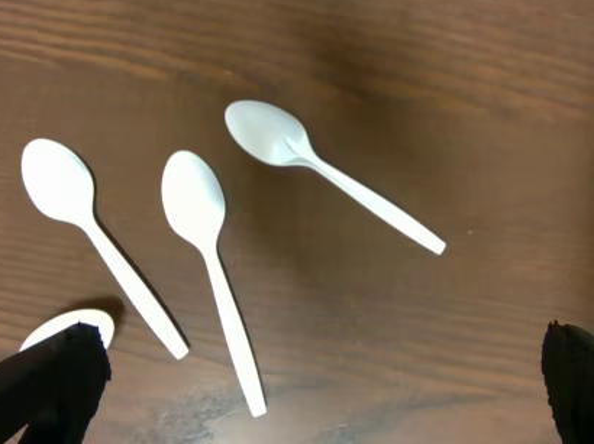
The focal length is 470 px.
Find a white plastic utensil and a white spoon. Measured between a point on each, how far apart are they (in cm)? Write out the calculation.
White plastic utensil: at (57, 175), depth ~ 29.7 cm
White spoon: at (268, 132), depth ~ 31.0 cm
Gap across the image ~ 13.6 cm
Depth gap = 31.0 - 29.7 = 1.3 cm
Total distance = sqrt(gap across the image**2 + depth gap**2) = sqrt(13.6**2 + 1.3**2) = 13.7 cm
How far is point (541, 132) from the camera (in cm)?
32.7
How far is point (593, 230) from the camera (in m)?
0.313
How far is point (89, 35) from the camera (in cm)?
32.1
